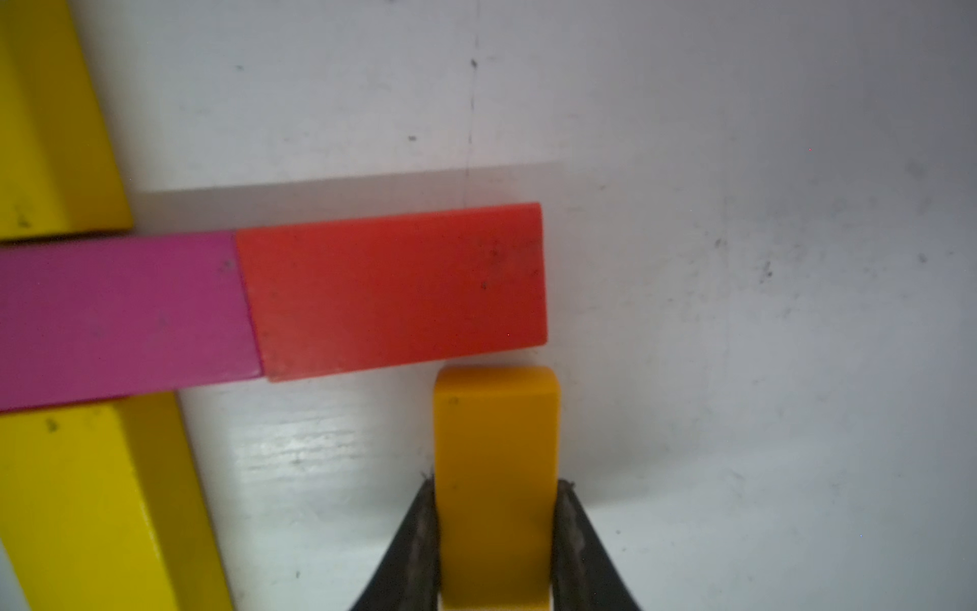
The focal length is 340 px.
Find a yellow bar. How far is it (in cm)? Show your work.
Location: (496, 406)
Opposite edges: (435, 488), (556, 488)
Apparent size = 556 − 435 = 121 px
Actual size ≈ 2.8 cm
Depth = focal length × actual size / apparent size = 340 × 2.8 / 121 = 7.9 cm
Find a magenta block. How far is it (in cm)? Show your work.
Location: (123, 314)
Opposite edges: (112, 238), (131, 394)
Apparent size = √((131 − 112)² + (394 − 238)²) = 157 px
Actual size ≈ 2.6 cm
Depth = focal length × actual size / apparent size = 340 × 2.6 / 157 = 5.6 cm
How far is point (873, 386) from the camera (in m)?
0.108
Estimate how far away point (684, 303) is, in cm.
9.1
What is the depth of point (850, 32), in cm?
8.4
